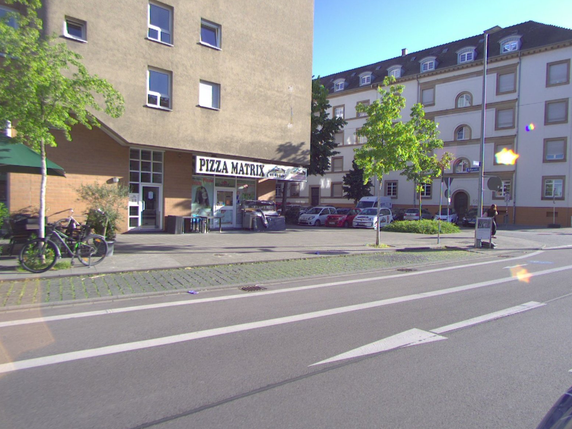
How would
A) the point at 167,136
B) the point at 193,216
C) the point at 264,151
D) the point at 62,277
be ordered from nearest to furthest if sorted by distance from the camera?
the point at 62,277, the point at 167,136, the point at 193,216, the point at 264,151

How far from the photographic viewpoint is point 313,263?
1050cm

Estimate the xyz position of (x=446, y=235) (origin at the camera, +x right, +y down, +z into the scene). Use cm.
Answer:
(819, 103, 1858)

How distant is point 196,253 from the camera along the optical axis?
35.7ft

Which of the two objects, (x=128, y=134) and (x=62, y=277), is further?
(x=128, y=134)

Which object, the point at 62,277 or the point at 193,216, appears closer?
the point at 62,277

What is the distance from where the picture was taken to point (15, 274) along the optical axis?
7.61 meters

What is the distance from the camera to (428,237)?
17177 mm

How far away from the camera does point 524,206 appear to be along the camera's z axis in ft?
108

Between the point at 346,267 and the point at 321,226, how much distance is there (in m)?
13.9

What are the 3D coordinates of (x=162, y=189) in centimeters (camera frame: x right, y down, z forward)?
(-592, -113, 1735)

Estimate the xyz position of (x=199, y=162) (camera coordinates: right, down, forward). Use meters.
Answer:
(-4.08, -2.33, 17.02)

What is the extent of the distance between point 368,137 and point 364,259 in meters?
5.81

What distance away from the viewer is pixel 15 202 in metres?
13.6

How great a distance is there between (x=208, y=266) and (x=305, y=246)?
4.78m

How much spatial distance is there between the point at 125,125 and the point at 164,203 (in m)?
3.95

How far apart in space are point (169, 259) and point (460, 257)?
9458mm

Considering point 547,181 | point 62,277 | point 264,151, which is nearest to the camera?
point 62,277

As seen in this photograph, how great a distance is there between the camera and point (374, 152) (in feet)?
45.9

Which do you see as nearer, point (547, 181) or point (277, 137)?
point (277, 137)

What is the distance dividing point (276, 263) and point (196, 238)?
5.49 metres

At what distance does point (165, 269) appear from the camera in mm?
9032

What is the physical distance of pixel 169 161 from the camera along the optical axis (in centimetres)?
1733
